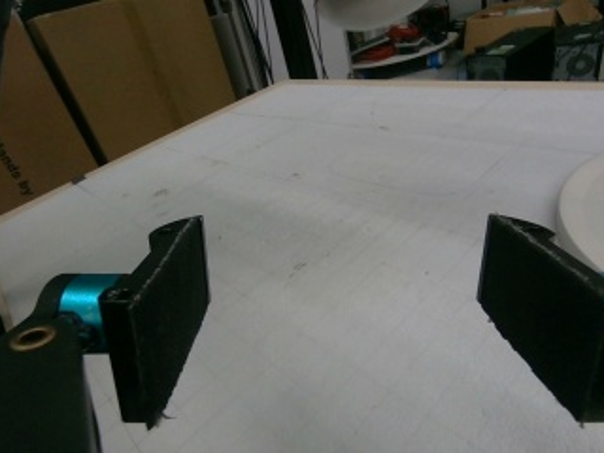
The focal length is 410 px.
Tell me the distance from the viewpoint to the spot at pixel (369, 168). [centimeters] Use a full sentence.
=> Looking through the camera, the spot at pixel (369, 168) is about 37.5 centimeters away.
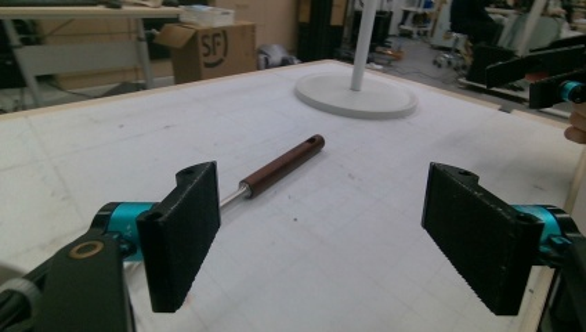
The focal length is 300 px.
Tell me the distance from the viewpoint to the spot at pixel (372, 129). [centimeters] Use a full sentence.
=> Looking through the camera, the spot at pixel (372, 129) is about 40.8 centimeters away.
